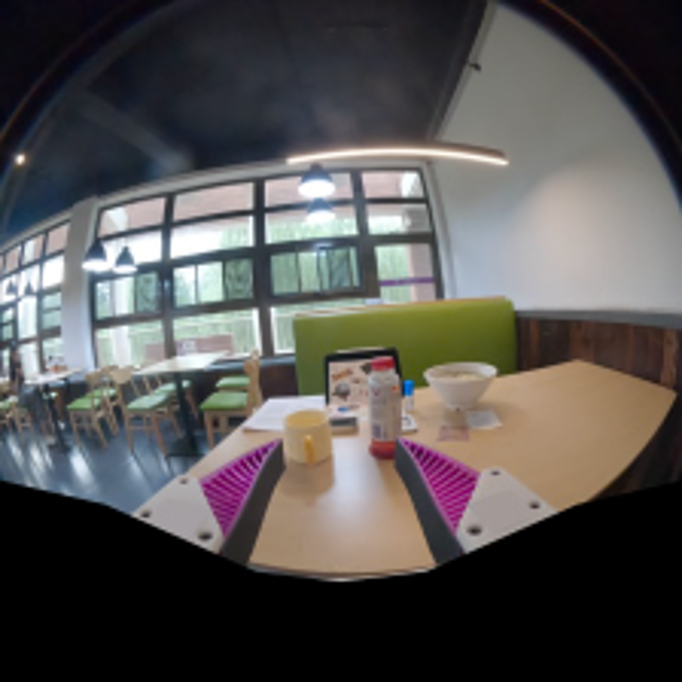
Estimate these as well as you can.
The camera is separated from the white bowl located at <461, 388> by 59.2 centimeters.
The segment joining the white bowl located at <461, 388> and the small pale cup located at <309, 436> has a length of 37.3 centimeters.
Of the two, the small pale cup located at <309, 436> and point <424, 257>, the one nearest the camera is the small pale cup located at <309, 436>.
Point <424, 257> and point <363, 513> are 302.9 centimeters apart.
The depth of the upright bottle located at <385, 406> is 48.9 centimeters.
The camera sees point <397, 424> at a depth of 49.5 centimeters.
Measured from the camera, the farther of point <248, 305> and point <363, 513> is point <248, 305>.
